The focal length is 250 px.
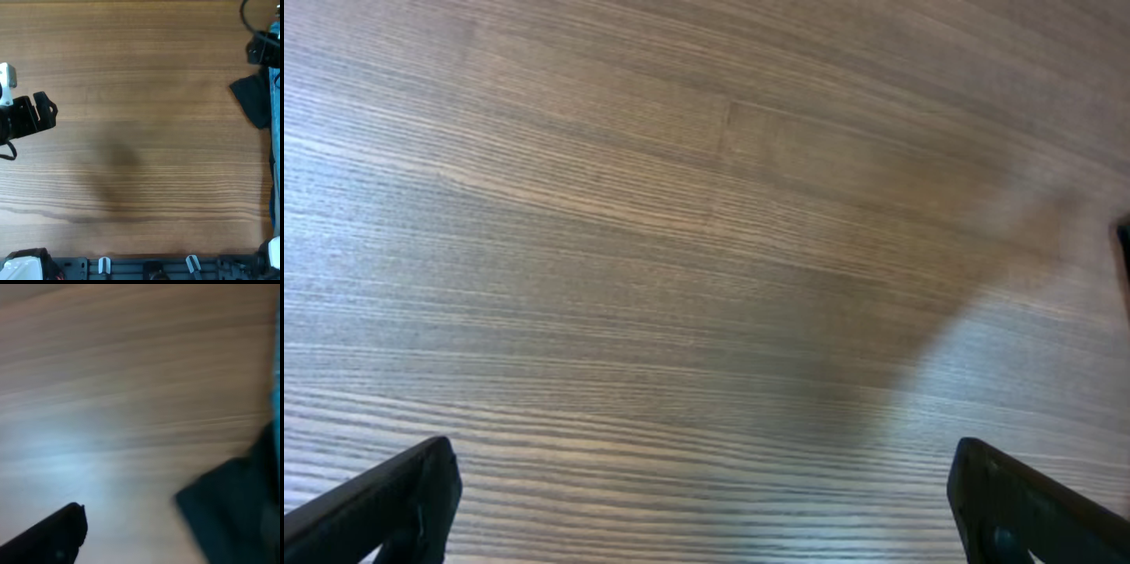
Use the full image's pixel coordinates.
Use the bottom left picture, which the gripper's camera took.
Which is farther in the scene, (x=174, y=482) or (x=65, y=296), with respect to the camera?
(x=65, y=296)

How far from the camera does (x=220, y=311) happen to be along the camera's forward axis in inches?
10.84

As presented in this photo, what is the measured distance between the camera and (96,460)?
0.303 metres

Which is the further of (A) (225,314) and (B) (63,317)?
(B) (63,317)

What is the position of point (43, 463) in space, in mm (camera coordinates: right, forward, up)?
(-118, 329, -48)

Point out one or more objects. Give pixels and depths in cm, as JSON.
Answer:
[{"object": "dark cloth", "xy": [229, 498], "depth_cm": 23.3}]

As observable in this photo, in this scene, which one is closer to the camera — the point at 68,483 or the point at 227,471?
the point at 227,471

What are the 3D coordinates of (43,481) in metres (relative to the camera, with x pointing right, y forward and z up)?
(-0.115, 0.324, -0.070)

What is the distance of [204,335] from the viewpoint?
278 millimetres

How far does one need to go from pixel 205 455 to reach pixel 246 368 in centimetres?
10.2

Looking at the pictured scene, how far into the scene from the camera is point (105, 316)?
0.330 metres

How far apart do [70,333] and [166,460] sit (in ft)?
0.694

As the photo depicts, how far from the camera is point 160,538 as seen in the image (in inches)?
10.30

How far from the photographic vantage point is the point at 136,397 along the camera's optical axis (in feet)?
0.973

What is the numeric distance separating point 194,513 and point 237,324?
20.8cm

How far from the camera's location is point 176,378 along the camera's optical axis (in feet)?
0.927

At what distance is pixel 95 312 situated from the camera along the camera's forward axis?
0.337m

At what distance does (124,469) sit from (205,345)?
16.6cm
